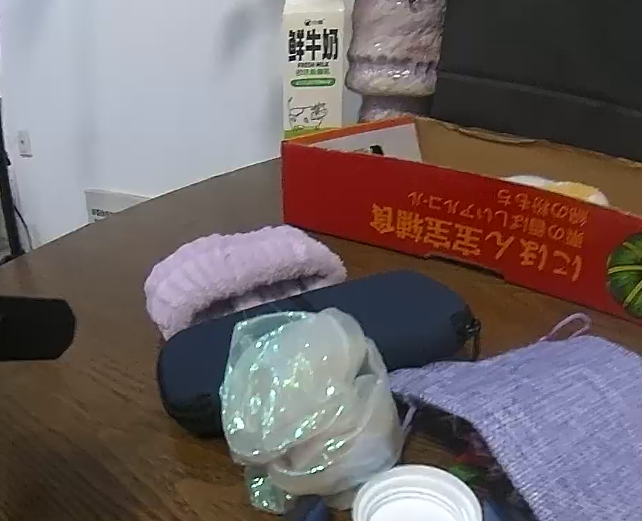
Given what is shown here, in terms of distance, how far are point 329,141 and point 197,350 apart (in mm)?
287

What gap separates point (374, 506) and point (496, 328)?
6.74 inches

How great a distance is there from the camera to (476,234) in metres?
0.34

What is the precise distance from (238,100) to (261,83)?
64 mm

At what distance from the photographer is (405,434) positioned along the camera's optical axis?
18.0 centimetres

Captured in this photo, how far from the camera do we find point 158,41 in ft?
3.21

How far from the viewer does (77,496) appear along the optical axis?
179 millimetres

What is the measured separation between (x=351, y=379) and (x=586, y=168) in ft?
1.43

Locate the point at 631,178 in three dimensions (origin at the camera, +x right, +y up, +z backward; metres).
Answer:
(0.298, 0.096, -0.455)

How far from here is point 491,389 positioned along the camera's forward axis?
0.552ft

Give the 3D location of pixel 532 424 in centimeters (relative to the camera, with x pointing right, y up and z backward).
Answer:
(6.6, -5.0, -15.0)

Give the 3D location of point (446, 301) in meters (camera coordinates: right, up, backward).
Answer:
(0.057, -0.018, -0.235)

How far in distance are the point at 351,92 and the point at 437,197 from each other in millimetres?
343

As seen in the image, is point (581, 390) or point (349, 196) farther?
point (349, 196)

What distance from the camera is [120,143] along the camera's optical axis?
1.15 m

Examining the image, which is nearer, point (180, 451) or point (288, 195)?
point (180, 451)

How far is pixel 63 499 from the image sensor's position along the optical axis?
0.18 m

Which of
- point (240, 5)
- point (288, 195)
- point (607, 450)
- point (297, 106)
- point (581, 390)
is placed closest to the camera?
point (607, 450)

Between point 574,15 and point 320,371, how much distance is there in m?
0.49

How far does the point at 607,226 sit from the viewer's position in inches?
11.19

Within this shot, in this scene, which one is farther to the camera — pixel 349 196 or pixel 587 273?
pixel 349 196

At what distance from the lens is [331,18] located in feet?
1.92

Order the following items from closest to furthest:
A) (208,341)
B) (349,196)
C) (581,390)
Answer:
(581,390) < (208,341) < (349,196)
